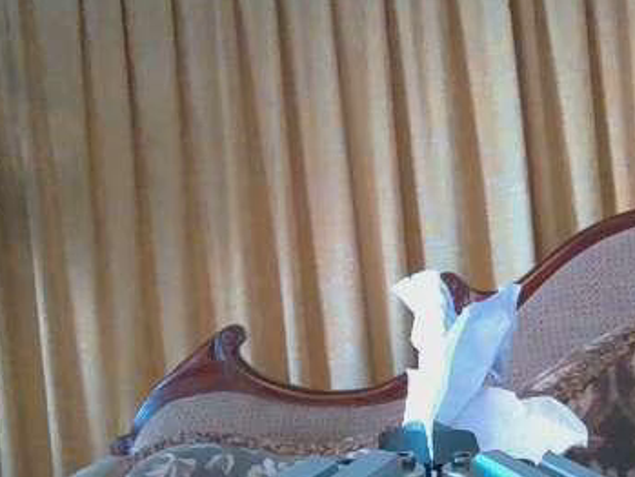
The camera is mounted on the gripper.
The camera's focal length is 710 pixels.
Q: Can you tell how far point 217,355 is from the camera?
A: Around 1.82 m
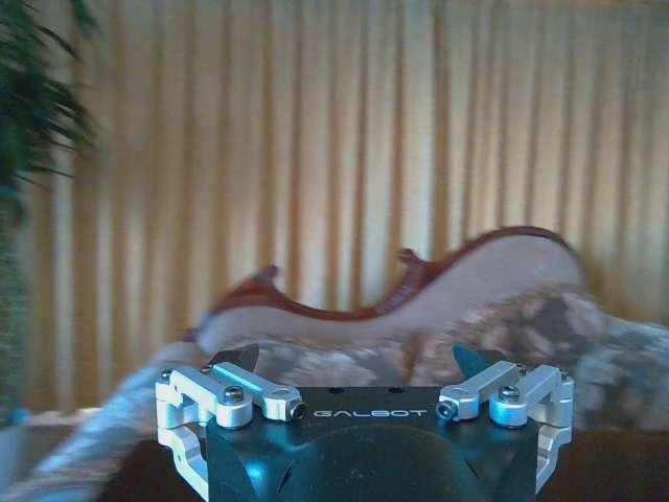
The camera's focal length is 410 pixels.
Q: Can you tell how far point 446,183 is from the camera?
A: Around 2.27 m
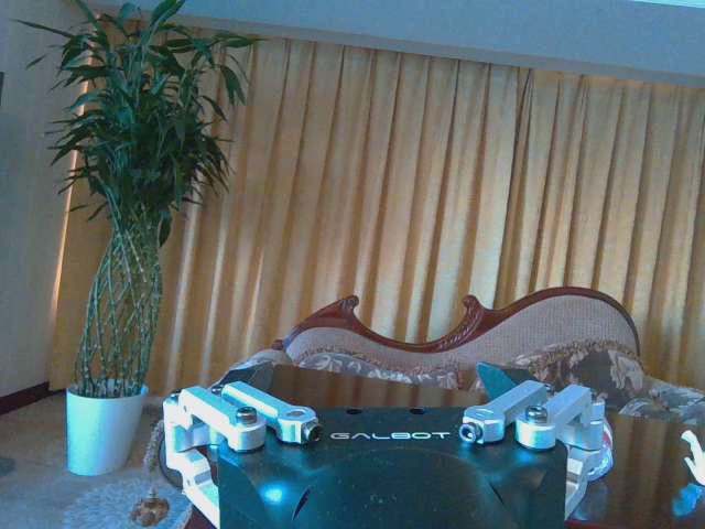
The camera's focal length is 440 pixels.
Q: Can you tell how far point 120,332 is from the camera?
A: Around 2.03 m
